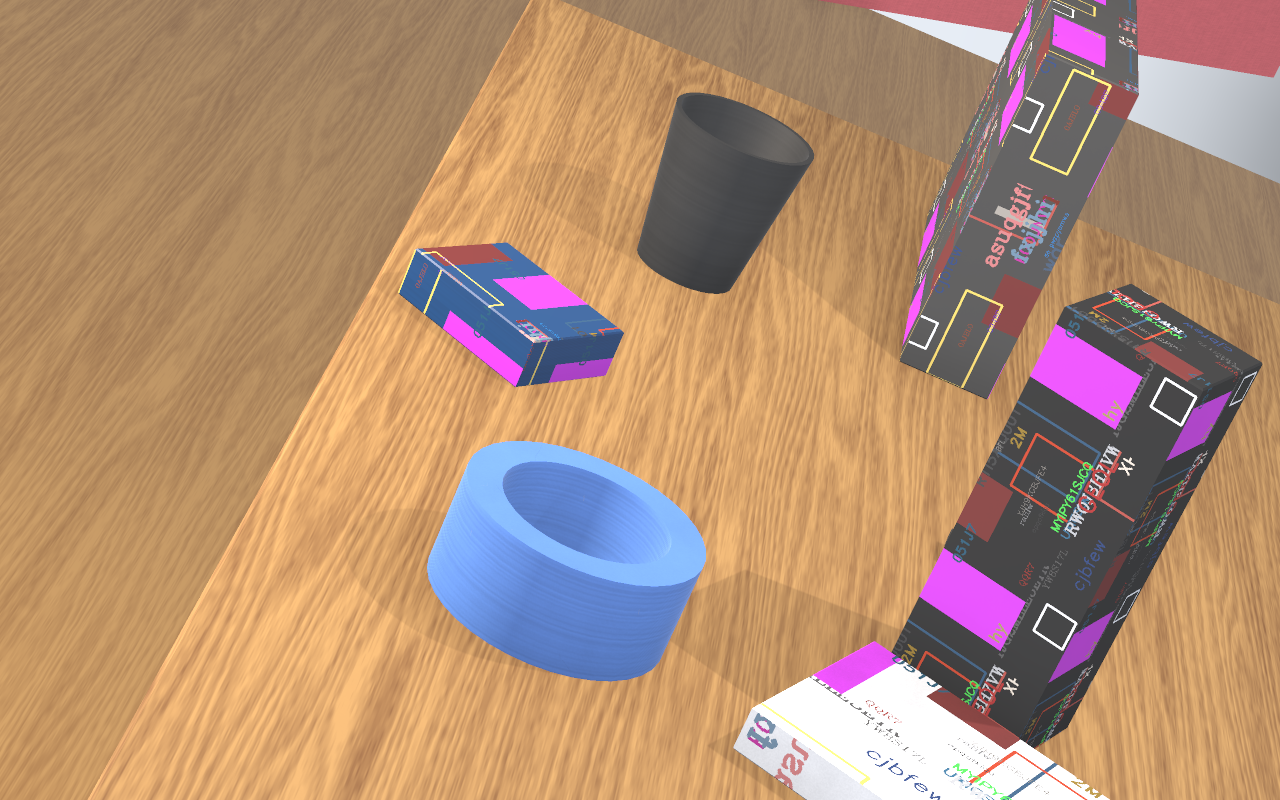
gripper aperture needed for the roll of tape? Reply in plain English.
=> Width-wise, the roll of tape comes in at 0.3 ft.
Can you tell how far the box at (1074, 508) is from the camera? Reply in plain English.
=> The depth at the box at (1074, 508) is 4.1 ft.
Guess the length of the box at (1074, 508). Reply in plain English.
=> Measured along its longest side, the box at (1074, 508) is about 0.6 ft.
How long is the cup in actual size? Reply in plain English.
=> Lengthwise, the cup comes in at around 0.4 ft.
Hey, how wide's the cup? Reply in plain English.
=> The cup has a width of 0.2 ft.
